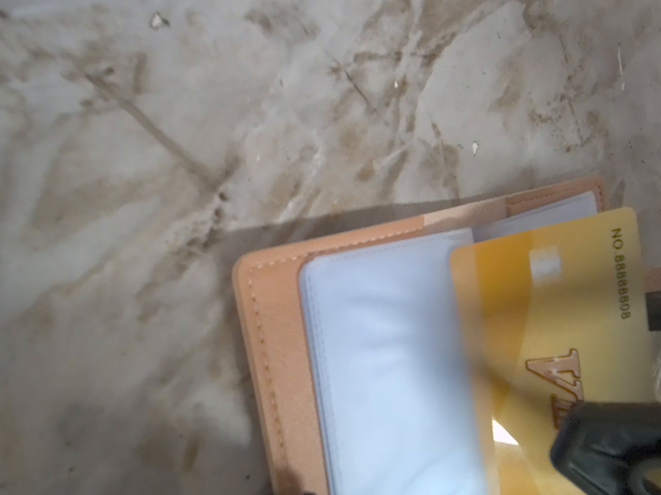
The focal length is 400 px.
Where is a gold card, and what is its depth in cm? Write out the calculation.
Location: (551, 284)
Edge pixels: (473, 388), (650, 357)
Size in the image = sqrt((650 - 473)**2 + (388 - 357)**2) = 180 px
Actual size ~ 5.0 cm
Depth = focal length * actual size / size in the image = 400 * 5.0 / 180 = 11.1 cm
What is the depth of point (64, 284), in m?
0.08
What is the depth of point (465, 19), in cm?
13.2
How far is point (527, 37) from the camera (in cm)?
14.8
